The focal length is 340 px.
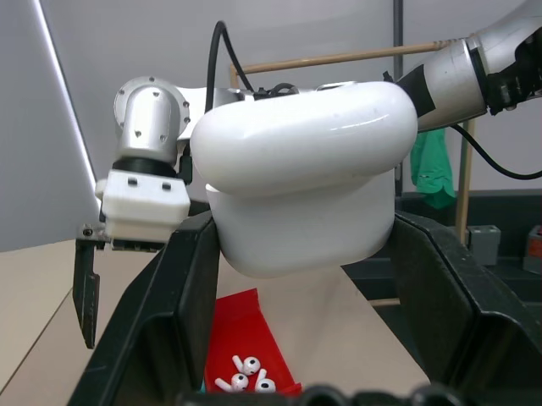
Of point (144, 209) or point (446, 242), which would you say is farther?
point (144, 209)

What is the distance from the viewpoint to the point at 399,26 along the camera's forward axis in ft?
3.308

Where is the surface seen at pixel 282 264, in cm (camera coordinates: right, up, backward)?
(0.3, -1.7, -9.4)

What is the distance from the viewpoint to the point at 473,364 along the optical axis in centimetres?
6.4

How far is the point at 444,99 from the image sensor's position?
0.966ft

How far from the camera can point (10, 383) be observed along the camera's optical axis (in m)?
0.330

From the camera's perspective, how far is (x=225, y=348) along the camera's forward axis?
1.078 ft

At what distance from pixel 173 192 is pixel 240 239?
14.5cm

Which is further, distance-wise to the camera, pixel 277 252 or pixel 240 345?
pixel 240 345

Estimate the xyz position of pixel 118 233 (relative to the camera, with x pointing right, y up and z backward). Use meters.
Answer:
(-0.096, -0.019, -0.209)

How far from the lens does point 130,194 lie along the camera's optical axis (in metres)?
0.205

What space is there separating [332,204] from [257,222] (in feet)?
0.067

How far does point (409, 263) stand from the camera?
85 mm

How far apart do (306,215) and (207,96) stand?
9.16 inches

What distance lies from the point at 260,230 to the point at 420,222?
0.135ft

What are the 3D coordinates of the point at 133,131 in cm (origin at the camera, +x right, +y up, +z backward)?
(-10.3, 5.5, -24.8)

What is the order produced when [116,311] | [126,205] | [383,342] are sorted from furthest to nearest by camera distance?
1. [383,342]
2. [126,205]
3. [116,311]

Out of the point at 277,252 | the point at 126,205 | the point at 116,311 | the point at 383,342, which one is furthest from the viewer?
the point at 383,342

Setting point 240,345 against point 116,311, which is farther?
point 240,345

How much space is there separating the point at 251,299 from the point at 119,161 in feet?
0.683

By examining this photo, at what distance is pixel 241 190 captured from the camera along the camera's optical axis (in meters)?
0.078

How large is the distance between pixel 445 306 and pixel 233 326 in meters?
0.321

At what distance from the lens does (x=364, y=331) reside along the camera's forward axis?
0.325 m
